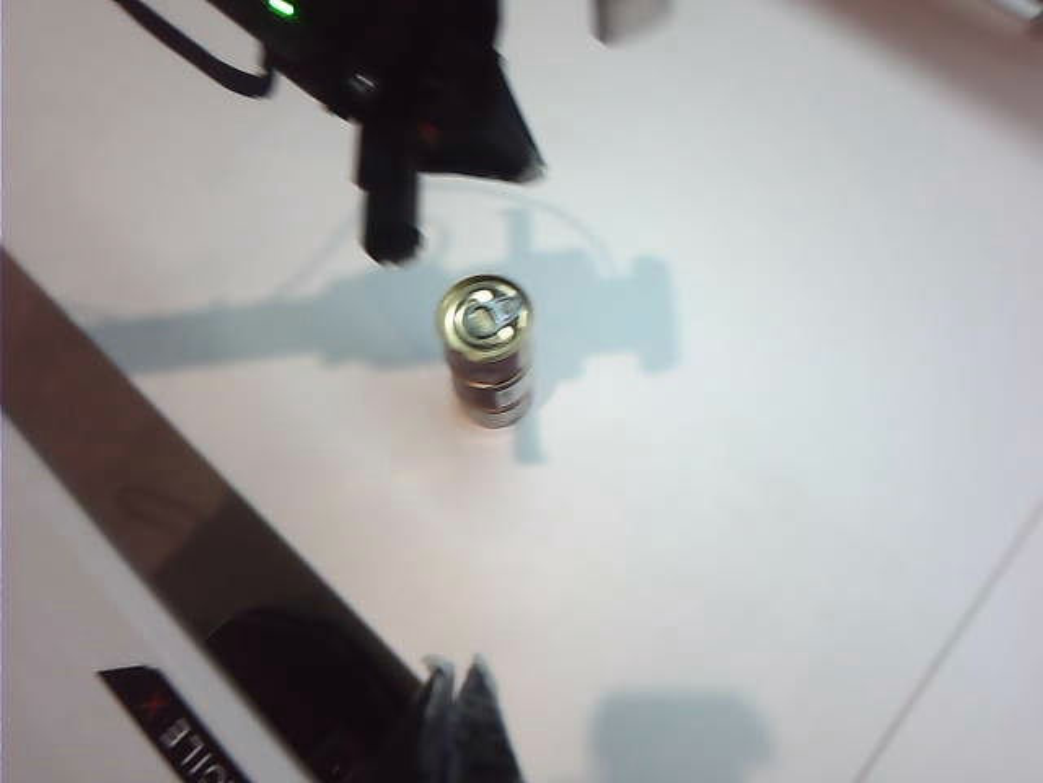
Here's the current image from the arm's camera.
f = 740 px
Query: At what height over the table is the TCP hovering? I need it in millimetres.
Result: The tool tip's height over the table is 374 millimetres.
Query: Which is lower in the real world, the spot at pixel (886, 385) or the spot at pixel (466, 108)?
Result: The one that's lower is the spot at pixel (886, 385).
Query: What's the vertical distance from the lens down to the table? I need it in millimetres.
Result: The lens's height over the table is 476 millimetres.
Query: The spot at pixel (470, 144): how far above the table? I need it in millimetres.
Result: Measured up from the table, the spot at pixel (470, 144) is at 246 millimetres.
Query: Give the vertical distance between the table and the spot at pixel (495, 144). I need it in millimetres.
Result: The spot at pixel (495, 144) is 241 millimetres above the table.
